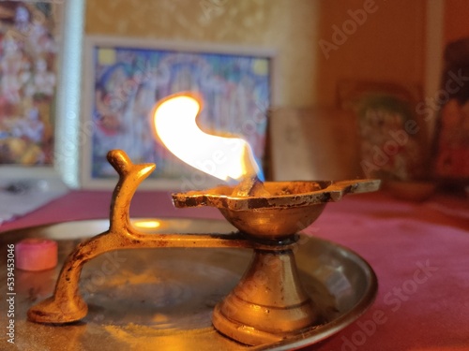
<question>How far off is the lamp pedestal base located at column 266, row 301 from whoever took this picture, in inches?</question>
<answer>approx. 12.6 in</answer>
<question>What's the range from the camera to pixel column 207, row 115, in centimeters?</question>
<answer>approx. 86.6 cm</answer>
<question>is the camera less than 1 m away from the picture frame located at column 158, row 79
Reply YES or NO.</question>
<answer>YES</answer>
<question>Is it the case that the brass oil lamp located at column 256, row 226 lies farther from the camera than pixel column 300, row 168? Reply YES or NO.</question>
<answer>NO</answer>
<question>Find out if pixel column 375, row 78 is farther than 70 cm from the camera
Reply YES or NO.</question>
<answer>YES</answer>
